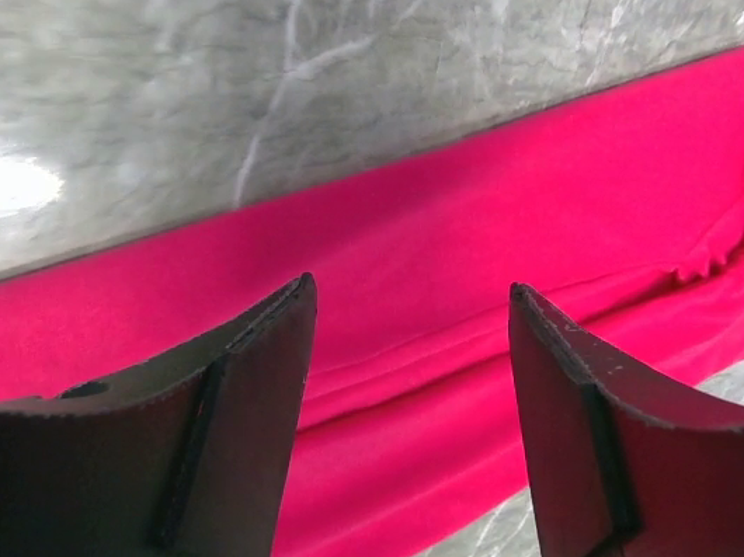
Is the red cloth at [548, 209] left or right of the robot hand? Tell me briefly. Right!
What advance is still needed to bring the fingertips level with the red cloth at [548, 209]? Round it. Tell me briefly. 3 inches in the pointing direction.
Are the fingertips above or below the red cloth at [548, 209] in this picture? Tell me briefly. In the picture, the fingertips are below the red cloth at [548, 209].
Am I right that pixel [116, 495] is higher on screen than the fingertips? No.
